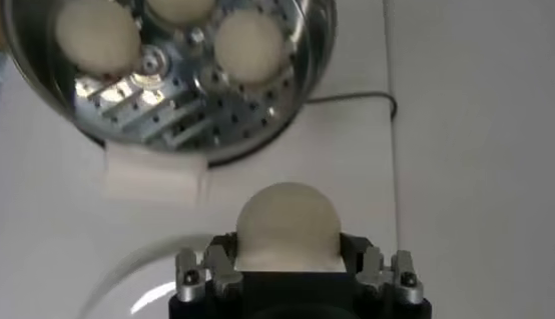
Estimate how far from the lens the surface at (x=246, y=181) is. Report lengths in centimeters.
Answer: 48.7 centimeters.
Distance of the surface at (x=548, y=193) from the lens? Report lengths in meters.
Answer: 0.598 meters.
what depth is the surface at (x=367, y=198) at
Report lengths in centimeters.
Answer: 52.2 centimeters.
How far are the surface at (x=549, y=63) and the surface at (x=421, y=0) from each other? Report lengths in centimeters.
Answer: 29.6 centimeters.
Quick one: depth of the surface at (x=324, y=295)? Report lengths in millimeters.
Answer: 149 millimeters.
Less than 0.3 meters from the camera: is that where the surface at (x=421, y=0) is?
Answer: No.
